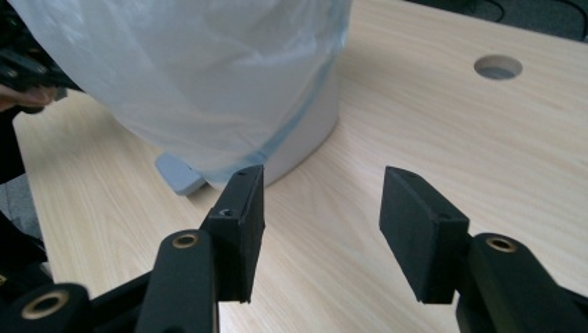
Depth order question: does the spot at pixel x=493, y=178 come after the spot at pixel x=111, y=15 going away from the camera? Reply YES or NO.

YES

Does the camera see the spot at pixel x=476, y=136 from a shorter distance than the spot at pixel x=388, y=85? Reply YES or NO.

YES

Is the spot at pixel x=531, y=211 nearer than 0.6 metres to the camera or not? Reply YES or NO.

YES

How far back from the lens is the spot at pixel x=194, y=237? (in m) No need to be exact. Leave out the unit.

0.07

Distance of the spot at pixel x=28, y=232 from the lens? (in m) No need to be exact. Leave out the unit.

1.24

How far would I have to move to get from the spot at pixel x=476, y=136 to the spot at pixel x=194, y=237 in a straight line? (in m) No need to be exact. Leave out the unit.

0.32

